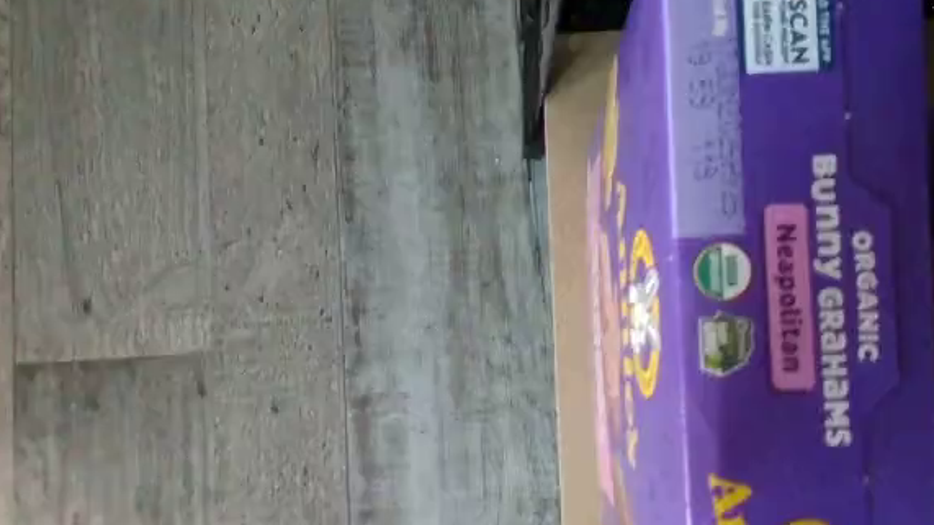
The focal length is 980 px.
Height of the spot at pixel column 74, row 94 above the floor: 0.0 in
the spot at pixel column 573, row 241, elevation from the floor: 2.9 in
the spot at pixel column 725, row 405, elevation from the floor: 10.8 in
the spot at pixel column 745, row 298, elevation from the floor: 10.8 in
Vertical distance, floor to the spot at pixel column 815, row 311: 10.8 in
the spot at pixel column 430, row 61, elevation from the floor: 0.0 in
